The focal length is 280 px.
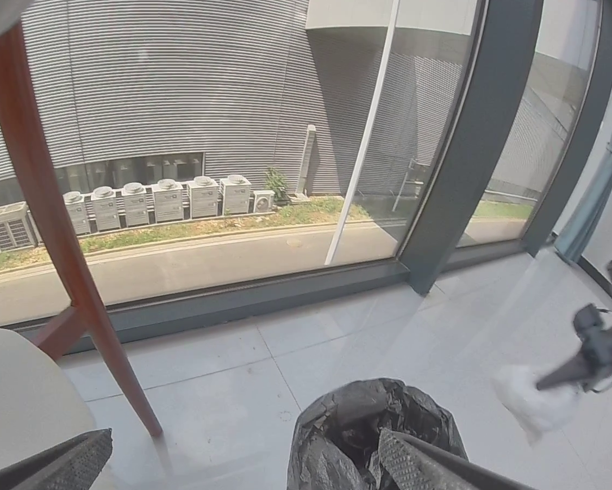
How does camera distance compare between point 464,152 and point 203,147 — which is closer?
point 203,147

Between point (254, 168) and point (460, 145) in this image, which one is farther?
point (460, 145)

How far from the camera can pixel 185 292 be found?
27.23 inches

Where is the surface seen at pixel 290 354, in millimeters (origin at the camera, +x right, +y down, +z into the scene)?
(-32, 275, 680)

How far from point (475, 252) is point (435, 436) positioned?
1.350 meters

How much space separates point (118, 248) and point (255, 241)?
1.120 ft

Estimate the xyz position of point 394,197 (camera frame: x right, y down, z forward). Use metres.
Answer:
(0.286, -0.155, 0.934)

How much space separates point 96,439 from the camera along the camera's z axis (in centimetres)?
6.0

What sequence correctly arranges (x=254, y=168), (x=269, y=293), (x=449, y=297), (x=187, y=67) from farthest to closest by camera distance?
(x=449, y=297)
(x=269, y=293)
(x=254, y=168)
(x=187, y=67)

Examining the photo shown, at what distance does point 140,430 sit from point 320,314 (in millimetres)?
581

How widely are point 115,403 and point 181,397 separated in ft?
0.483

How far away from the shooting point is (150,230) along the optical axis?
22.28 inches

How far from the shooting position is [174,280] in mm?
661

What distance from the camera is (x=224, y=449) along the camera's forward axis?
43.7 cm

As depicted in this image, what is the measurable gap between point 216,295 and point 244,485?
0.473 metres

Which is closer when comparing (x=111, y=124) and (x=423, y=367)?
(x=111, y=124)

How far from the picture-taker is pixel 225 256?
2.332 ft

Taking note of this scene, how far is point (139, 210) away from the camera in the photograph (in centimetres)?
53.2

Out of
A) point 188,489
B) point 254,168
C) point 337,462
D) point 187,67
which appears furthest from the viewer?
point 254,168

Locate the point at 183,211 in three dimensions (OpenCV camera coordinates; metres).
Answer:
(-0.266, -0.080, 0.591)

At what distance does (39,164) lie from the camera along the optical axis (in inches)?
5.04

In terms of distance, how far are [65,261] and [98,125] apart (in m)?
0.384

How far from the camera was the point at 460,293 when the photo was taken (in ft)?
3.809
